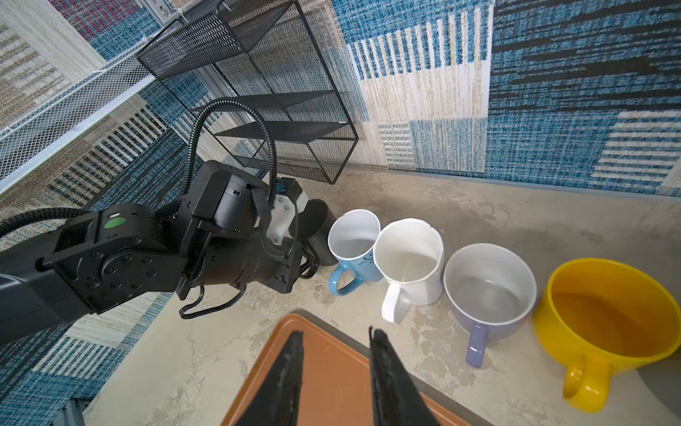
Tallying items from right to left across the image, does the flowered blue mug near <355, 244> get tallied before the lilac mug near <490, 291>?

no

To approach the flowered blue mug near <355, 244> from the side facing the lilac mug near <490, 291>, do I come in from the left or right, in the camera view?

right

